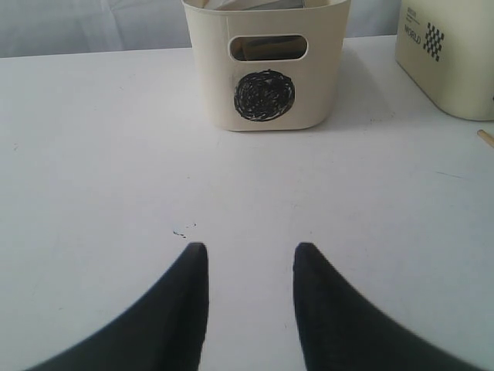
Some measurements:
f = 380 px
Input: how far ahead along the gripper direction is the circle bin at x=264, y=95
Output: 31.6 centimeters forward.
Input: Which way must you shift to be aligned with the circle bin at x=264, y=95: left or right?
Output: Easy: right.
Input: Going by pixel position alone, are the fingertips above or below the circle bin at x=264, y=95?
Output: The fingertips appear below the circle bin at x=264, y=95 in the picture.
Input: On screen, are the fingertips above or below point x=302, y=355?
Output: The fingertips appear above point x=302, y=355 in the frame.
